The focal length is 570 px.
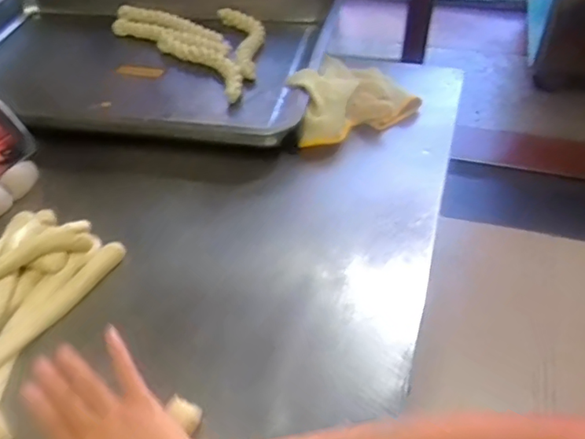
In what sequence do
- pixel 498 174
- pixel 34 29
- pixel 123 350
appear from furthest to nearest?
pixel 498 174 > pixel 34 29 > pixel 123 350

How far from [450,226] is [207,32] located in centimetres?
83.9

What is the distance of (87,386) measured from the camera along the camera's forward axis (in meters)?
0.42

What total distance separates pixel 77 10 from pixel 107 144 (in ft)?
1.39

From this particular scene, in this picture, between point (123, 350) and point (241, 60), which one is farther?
point (241, 60)

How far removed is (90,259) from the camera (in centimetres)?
54.3

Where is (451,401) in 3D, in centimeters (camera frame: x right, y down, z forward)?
(42.8, 49.3, 157.1)

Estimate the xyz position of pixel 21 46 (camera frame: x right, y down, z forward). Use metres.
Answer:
(-0.598, -0.383, 1.222)

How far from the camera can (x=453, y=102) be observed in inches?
29.53

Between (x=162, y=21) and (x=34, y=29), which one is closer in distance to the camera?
(x=162, y=21)

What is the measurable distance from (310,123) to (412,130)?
5.18 inches

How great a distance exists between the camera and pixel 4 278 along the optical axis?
0.51 meters

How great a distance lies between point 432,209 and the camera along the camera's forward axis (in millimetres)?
605

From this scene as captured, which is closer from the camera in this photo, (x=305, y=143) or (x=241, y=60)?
(x=305, y=143)

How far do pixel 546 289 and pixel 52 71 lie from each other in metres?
1.32

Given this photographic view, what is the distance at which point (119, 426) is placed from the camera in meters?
0.39

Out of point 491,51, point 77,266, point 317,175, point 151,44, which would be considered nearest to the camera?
point 77,266

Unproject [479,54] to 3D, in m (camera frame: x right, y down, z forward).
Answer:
(0.681, -0.606, 2.152)

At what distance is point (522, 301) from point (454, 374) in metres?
0.27

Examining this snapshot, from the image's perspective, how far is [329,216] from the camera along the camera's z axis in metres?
0.64

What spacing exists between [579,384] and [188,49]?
1348 millimetres

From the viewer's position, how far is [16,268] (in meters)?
0.52

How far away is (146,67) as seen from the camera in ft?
2.73
